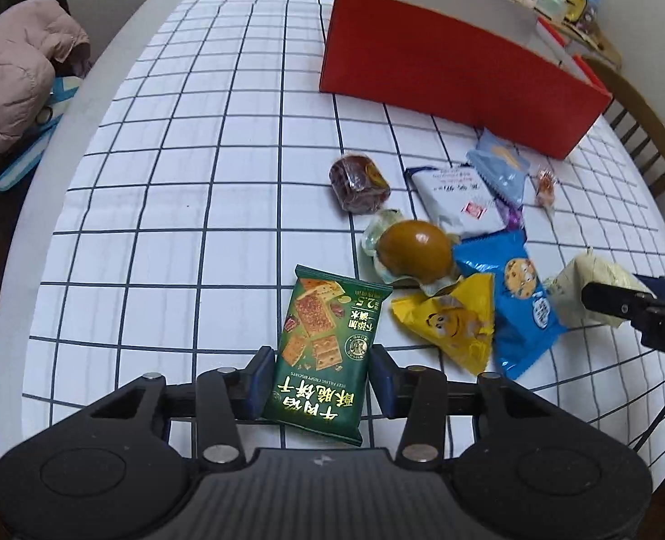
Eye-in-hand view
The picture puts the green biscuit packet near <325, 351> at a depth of 155 mm.
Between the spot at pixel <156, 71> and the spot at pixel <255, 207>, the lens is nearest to the spot at pixel <255, 207>.
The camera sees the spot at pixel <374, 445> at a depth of 166 mm.
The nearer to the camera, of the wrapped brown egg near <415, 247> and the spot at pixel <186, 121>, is the wrapped brown egg near <415, 247>.
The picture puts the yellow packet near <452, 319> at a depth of 175 mm.
